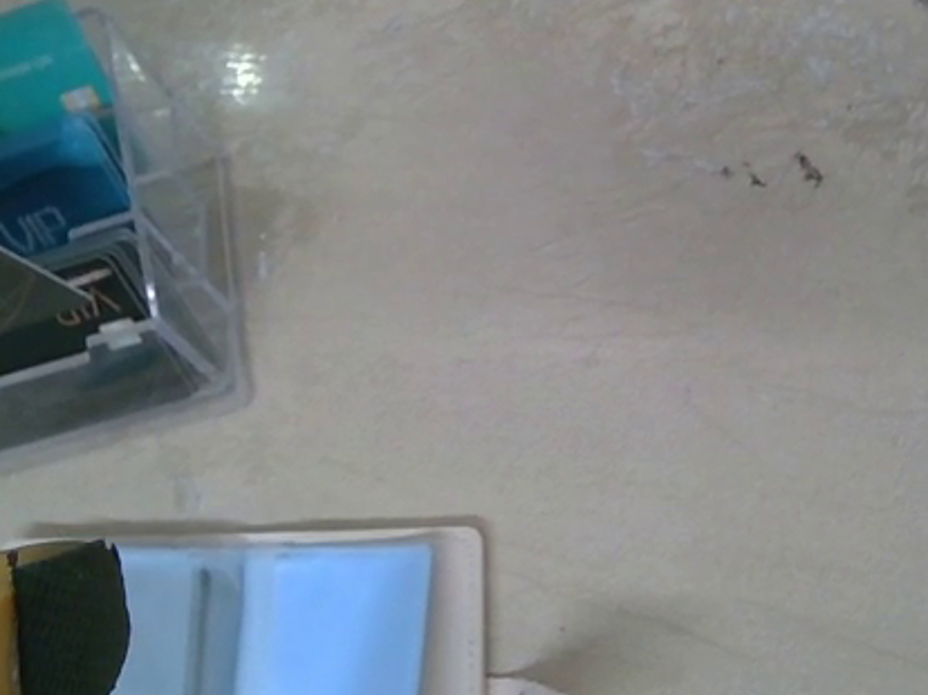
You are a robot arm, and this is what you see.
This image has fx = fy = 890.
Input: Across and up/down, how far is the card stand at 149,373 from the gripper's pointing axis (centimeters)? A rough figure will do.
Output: 12 to the left, then 8 down
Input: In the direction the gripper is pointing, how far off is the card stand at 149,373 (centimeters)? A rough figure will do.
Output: 16
